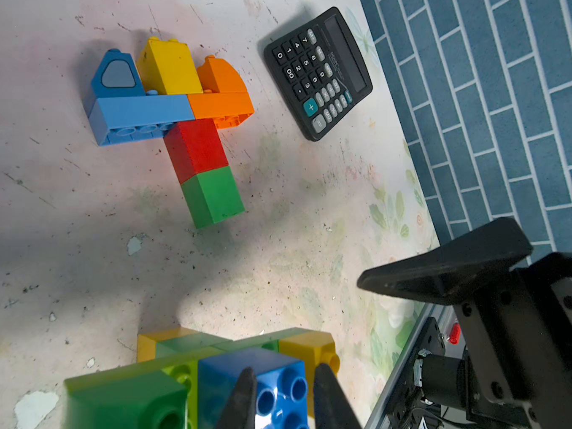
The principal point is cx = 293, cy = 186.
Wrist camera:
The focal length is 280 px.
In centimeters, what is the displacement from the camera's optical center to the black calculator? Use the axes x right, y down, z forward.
(3.5, -17.5, 35.8)
